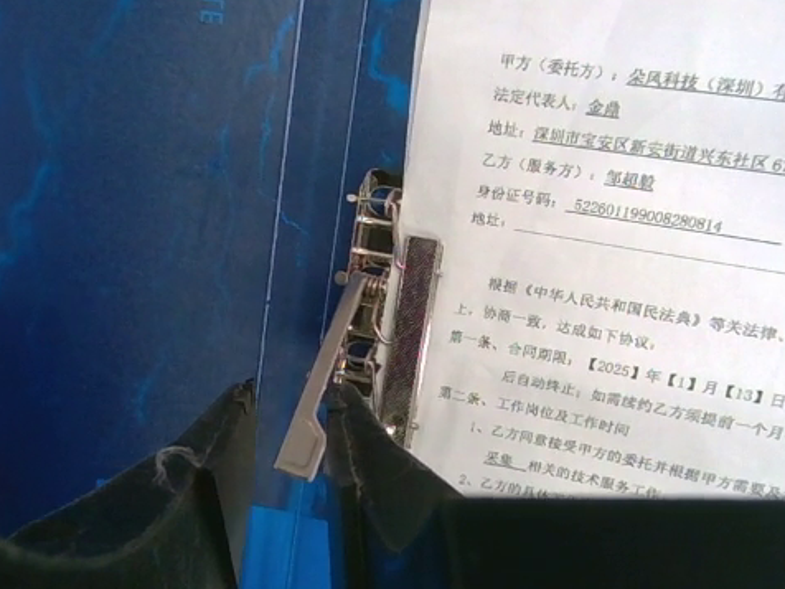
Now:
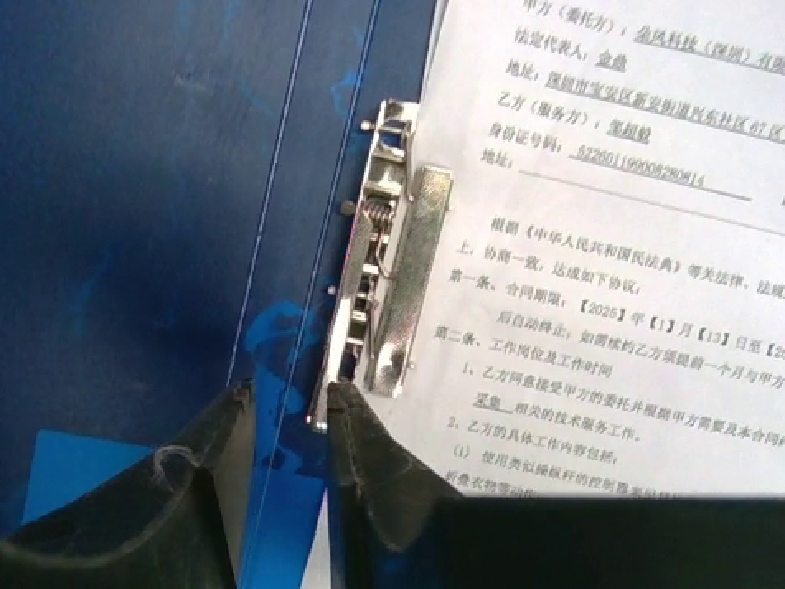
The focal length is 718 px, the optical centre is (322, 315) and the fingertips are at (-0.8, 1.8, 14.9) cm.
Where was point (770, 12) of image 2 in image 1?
out of view
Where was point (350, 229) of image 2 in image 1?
[344, 297]
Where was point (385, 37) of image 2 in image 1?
[367, 110]
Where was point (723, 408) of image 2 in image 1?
[761, 470]
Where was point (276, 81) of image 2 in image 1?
[269, 163]
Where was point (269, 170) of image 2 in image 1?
[270, 248]
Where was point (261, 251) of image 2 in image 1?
[269, 326]
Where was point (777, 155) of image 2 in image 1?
out of view
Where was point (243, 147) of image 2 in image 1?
[246, 229]
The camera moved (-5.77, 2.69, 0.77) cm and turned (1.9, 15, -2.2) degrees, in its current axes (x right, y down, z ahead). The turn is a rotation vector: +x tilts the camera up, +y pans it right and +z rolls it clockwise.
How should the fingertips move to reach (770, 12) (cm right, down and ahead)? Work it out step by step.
Same point in image 1: out of view, so can't triangulate
Depth by eye ≈ 20.1 cm
Right of the camera ≈ 12.7 cm
Down from the camera ≈ -8.6 cm
Offset = (right, down, depth) − fingertips = (12.7, -8.6, 20.1) − (-0.8, 1.8, 14.9) = (13.5, -10.4, 5.2) cm
Would the fingertips close on that exact spot? no
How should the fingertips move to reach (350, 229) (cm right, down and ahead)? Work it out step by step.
Same point in image 1: (344, 297)
Lens distortion: small
Corrected for the turn = (344, 297) rotated by (-1.9, -15, 2.2) degrees = (153, 318)
Parallax in x = 153 − 350 = -197 px
Pixels from centre = 153 − 322 = -169 px
Depth = (focal length × move right − pixels from centre × move ahead) ÷ parallax = (718 × (-5.77) − (-169) × 0.77) ÷ (-197) = (-4142.86 − (-130.13)) ÷ (-197) = -4012.73 ÷ (-197) = 20.4 cm
Right of the camera = (x − centre x) × depth ÷ focal length = (350 − 322) × 20.4 ÷ 718 = 0.8 cm
Down from the camera = (y − centre y) × depth ÷ focal length = (229 − 315) × 20.4 ÷ 718 = -2.4 cm
Offset = (right, down, depth) − fingertips = (0.8, -2.4, 20.4) − (-0.8, 1.8, 14.9) = (1.6, -4.2, 5.5) cm
Would the fingertips close on that exact spot? no
